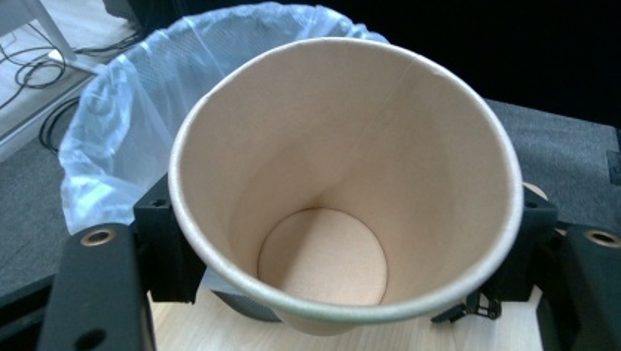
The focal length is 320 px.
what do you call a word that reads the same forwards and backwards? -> A palindrome
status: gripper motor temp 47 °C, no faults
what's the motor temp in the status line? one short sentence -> The gripper motor temperature is 47 °C.
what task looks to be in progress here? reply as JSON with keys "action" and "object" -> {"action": "holding", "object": "paper cup"}
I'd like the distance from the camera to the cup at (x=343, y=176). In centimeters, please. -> 14.5 centimeters
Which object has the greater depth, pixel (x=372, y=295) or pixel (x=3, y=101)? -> pixel (x=3, y=101)
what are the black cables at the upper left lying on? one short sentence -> The black cables are lying on the floor.
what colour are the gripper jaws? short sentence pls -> The gripper jaws are black.
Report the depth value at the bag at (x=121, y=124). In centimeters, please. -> 23.9 centimeters
